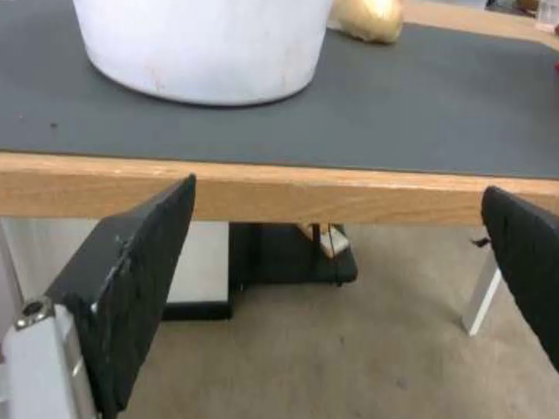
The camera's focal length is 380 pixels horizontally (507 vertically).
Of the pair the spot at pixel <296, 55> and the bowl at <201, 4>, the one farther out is the spot at pixel <296, 55>.
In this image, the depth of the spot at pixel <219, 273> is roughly 1125 millimeters.
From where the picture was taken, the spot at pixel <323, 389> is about 1041 millimeters away.
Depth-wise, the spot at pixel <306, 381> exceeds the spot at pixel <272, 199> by 812 millimeters.
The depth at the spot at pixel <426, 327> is 1216 millimeters.
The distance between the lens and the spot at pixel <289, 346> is 1125 millimeters.
